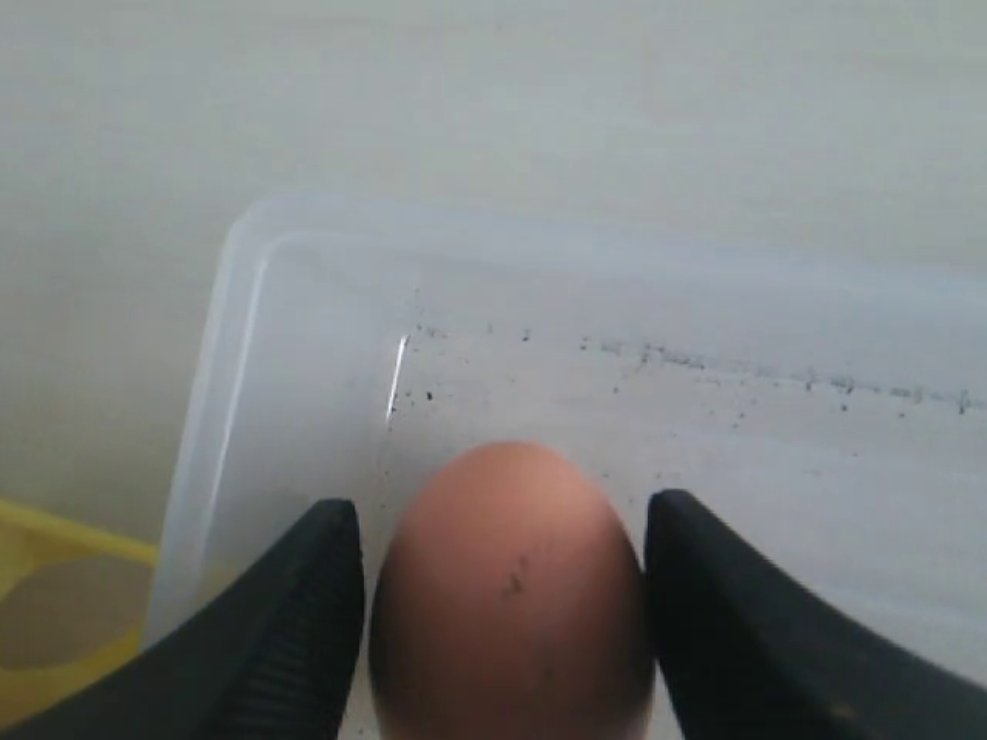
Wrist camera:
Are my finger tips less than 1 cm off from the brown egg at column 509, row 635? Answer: No
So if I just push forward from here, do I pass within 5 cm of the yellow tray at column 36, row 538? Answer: No
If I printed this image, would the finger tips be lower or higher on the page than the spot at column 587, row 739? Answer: Higher
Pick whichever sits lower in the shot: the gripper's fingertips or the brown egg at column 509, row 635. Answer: The brown egg at column 509, row 635
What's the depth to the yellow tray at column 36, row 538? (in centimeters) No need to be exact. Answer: 13 cm
